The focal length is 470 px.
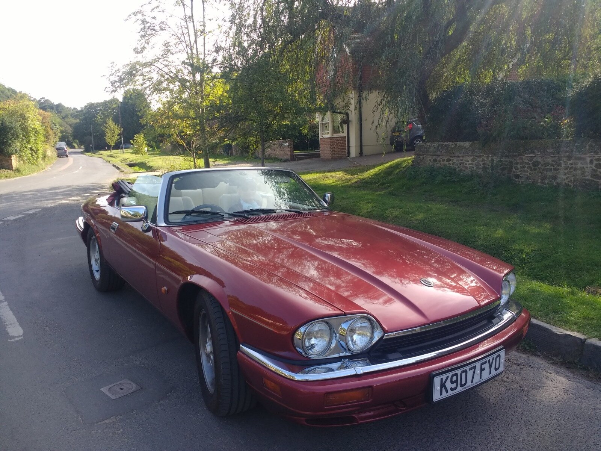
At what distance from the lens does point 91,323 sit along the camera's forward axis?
4.31m

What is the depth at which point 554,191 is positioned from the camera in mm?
8391

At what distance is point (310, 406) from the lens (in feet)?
7.04

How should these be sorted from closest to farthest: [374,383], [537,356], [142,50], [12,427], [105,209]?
[374,383] → [12,427] → [537,356] → [105,209] → [142,50]

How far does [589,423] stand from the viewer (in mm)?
2727

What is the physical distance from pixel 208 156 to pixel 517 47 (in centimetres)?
938

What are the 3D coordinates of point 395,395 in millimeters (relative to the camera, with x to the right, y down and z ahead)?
(448, 804, 2229)

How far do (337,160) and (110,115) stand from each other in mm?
60950

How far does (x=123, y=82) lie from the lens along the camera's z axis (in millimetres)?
16828

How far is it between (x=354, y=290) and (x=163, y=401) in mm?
1464

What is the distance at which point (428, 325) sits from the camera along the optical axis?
241cm

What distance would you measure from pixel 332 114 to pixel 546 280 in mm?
14061

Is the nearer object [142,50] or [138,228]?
[138,228]

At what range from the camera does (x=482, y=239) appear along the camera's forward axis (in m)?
6.23

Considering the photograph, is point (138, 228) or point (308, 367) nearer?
point (308, 367)

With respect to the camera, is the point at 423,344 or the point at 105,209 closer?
the point at 423,344

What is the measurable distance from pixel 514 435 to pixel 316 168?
1564 cm

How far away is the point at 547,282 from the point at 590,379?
6.08 feet

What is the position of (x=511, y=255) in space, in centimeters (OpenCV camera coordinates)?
(253, 36, 565)

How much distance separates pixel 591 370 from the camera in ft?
11.0

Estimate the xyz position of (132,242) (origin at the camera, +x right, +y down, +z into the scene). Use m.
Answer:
(-1.42, 0.15, 3.98)

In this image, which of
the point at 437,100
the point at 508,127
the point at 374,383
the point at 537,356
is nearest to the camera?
the point at 374,383

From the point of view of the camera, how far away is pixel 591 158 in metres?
8.00
